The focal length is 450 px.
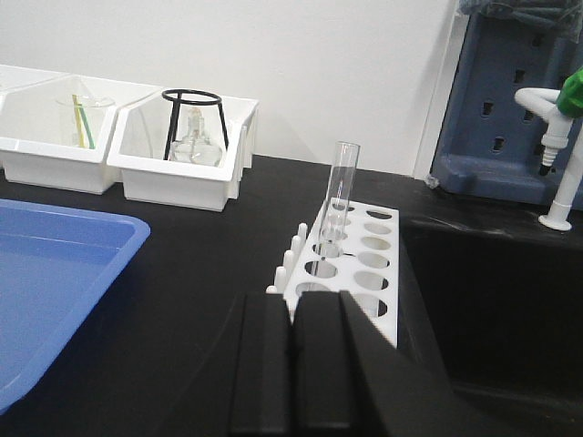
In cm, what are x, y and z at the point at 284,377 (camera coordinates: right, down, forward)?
(-0.1, 3.1, 8.2)

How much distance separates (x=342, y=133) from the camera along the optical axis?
31.75 inches

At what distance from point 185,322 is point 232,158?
0.762 feet

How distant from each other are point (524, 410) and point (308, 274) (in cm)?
59.7

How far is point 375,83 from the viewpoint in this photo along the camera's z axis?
2.522 feet

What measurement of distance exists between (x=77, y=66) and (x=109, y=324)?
59.5 cm

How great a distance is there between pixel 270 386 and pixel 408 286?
0.421m

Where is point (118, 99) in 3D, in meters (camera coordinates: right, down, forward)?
(-0.283, -0.175, 0.746)

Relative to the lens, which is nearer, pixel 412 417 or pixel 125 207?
pixel 412 417

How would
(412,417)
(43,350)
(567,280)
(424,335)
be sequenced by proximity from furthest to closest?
(567,280), (424,335), (43,350), (412,417)

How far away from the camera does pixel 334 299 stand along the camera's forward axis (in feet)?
0.363

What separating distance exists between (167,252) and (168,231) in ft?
0.157

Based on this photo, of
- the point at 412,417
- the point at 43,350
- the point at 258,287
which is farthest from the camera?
the point at 258,287

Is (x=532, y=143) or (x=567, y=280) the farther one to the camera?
(x=532, y=143)

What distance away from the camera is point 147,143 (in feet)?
2.108

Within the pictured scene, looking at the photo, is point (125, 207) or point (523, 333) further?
point (523, 333)

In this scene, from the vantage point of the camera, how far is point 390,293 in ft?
0.934

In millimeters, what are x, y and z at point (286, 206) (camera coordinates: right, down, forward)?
(-6, 1, 631)

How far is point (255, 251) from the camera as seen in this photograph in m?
0.505

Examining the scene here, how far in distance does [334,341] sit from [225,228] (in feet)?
1.510

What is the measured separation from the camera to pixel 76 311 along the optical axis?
1.082 feet

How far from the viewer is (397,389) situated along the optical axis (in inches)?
2.94

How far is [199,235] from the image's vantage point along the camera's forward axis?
0.525m
